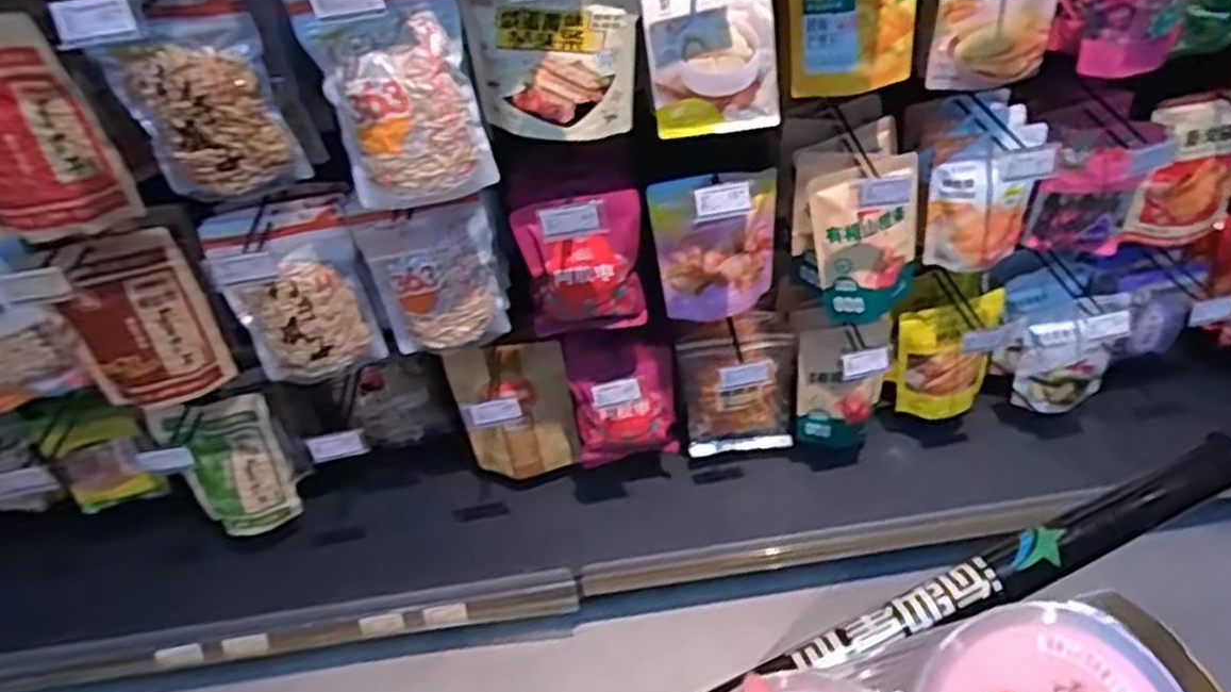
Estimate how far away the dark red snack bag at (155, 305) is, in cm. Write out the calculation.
Endpoints: (99, 235), (184, 403)
True span ≈ 27.1 cm
Span in the image = √((184 - 99)² + (403 - 235)²) = 188 px
Focal length ≈ 810 px
Distance = focal length × true span / span in the image = 810 × 27.1 / 188 = 116.8 cm
